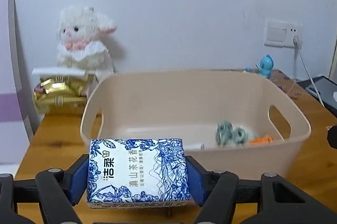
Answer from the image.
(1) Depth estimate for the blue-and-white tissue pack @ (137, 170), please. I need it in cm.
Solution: 13.4 cm.
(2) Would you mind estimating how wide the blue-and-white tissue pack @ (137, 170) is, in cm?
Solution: 5.8 cm.
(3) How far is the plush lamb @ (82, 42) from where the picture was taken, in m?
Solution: 0.551 m.
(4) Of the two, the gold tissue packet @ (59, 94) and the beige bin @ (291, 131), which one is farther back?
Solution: The gold tissue packet.
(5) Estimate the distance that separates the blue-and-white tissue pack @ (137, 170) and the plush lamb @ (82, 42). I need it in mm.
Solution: 479 mm.
